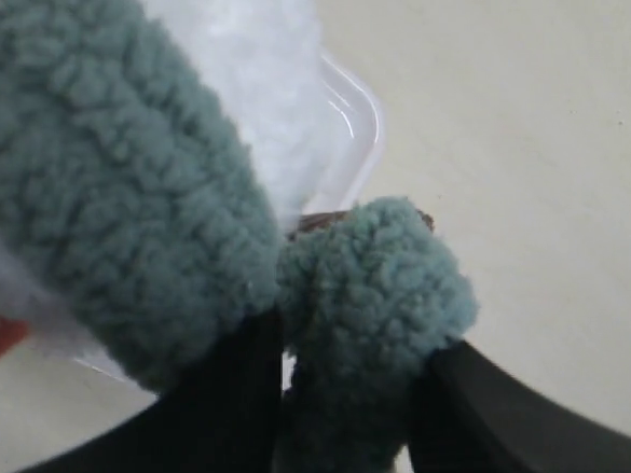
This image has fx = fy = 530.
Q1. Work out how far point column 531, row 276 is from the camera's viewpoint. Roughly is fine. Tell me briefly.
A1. Maybe 38 centimetres.

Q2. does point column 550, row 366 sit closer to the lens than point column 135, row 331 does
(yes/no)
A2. No

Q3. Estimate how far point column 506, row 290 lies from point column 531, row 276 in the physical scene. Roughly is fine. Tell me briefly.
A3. 3 centimetres or so.

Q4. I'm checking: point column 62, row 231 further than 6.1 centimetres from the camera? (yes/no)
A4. Yes

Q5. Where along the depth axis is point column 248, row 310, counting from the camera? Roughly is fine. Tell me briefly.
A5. Somewhere near 10 centimetres.

